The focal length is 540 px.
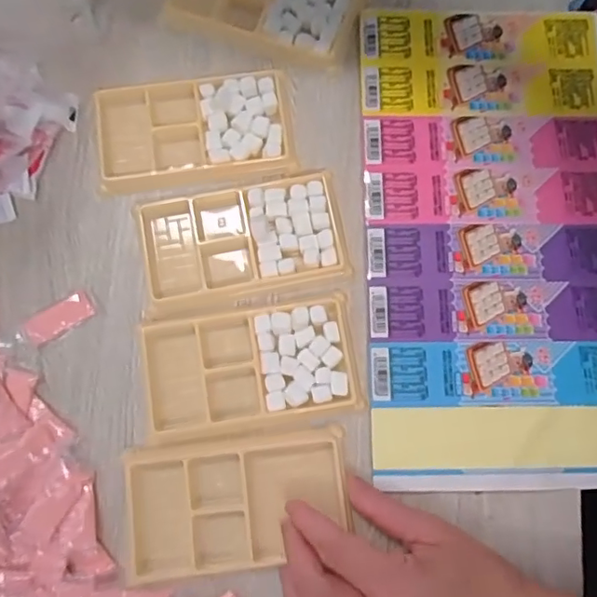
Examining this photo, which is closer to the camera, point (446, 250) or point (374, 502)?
point (374, 502)

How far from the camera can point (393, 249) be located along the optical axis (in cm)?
36.0

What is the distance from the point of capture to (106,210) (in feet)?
1.241

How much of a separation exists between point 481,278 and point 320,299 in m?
0.108

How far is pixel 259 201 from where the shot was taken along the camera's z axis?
0.364 m

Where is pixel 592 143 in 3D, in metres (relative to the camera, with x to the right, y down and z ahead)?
(0.206, -0.108, 0.376)

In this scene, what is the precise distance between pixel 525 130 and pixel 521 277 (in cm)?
10.7

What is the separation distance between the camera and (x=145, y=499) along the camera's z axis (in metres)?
0.329

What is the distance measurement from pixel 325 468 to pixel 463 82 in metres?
0.283

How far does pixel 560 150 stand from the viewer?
37.5 cm

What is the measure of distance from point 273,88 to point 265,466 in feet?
0.833

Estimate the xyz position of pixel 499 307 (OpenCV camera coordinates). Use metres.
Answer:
(0.131, 0.006, 0.351)

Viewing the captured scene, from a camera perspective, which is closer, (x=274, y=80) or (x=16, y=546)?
(x=16, y=546)

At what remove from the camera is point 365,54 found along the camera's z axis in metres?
0.392

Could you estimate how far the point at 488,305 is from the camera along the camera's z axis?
351 millimetres

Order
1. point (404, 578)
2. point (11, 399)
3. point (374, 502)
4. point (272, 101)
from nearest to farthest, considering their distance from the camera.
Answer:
point (404, 578), point (374, 502), point (11, 399), point (272, 101)

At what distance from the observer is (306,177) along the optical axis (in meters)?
0.367

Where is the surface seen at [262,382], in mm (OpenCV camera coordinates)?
(-23, 52, 339)

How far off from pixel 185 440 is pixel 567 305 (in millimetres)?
261

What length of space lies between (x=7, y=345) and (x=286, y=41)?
0.281 m

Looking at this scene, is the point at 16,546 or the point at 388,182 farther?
the point at 388,182

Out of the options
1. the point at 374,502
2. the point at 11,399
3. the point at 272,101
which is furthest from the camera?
the point at 272,101

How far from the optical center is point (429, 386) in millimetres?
338
